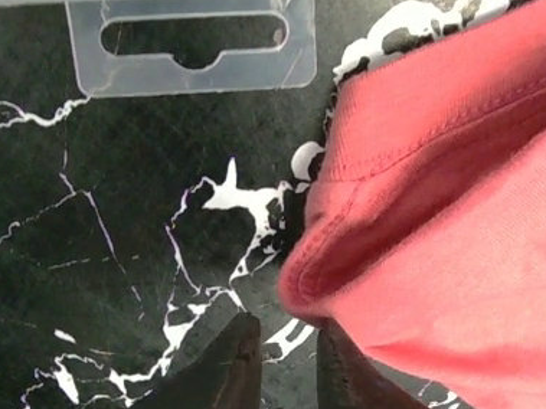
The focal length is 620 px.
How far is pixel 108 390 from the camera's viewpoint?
179 mm

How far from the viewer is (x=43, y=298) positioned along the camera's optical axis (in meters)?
0.17

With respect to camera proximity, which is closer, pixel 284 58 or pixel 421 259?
pixel 284 58

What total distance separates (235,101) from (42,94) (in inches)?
1.74

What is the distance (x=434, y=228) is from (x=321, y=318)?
0.121 ft

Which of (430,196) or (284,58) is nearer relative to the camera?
(284,58)

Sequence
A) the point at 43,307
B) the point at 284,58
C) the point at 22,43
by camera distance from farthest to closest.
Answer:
the point at 43,307
the point at 22,43
the point at 284,58

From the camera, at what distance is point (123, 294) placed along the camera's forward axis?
0.548 feet

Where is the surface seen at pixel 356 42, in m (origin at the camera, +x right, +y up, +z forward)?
(0.019, 0.037, 0.145)

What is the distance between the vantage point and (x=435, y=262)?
0.508ft

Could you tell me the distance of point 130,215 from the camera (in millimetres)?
159

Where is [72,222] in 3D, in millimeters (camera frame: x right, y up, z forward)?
(-50, -5, 159)

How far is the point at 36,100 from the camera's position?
5.81 inches

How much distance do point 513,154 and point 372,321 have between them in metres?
0.06

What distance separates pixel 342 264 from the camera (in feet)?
0.52

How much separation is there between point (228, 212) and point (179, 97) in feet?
0.10

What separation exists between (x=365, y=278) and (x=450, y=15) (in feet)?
0.21

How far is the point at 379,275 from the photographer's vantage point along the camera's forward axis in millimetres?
154

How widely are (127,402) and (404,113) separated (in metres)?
0.11

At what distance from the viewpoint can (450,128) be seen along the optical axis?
149mm

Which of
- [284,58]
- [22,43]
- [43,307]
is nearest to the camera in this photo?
[284,58]

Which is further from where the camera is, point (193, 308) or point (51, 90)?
point (193, 308)

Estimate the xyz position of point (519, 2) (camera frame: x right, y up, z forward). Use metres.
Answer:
(0.056, 0.046, 0.142)
